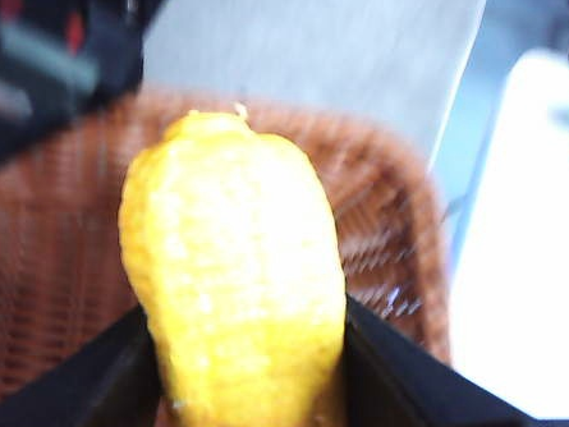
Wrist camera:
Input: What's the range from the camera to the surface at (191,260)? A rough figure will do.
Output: 10 cm
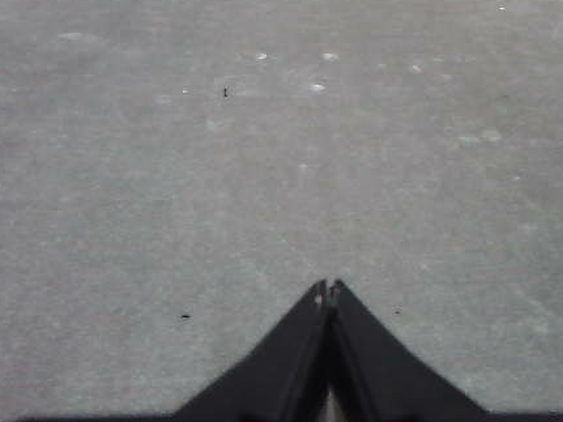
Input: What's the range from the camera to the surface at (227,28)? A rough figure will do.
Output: 61 cm
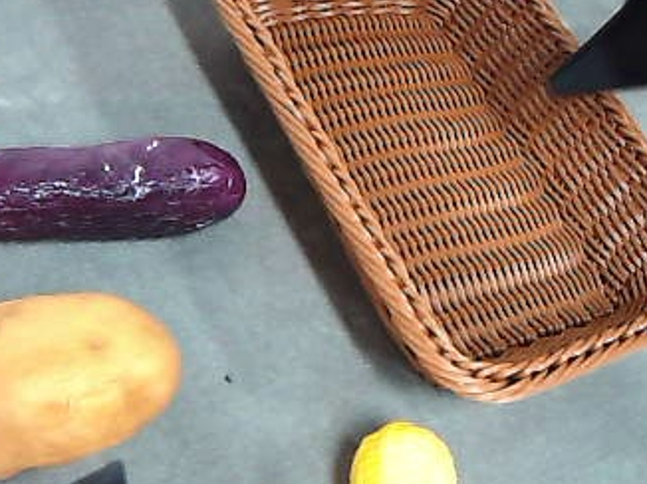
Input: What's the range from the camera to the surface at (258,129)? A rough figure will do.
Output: 49 cm
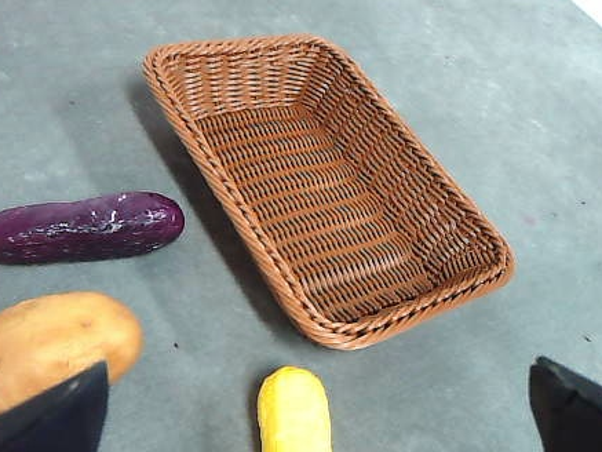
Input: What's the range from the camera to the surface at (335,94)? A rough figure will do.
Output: 58 cm
